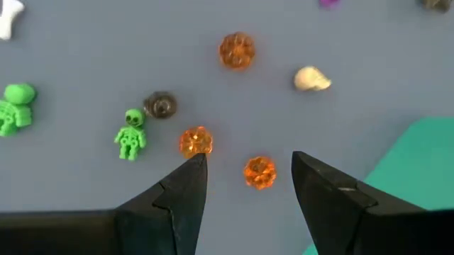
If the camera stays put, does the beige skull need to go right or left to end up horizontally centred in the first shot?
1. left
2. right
1
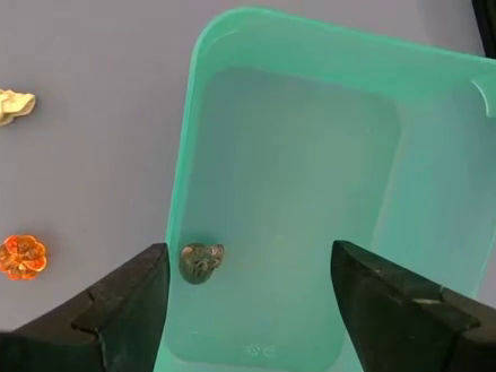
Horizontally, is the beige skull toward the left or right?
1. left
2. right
1
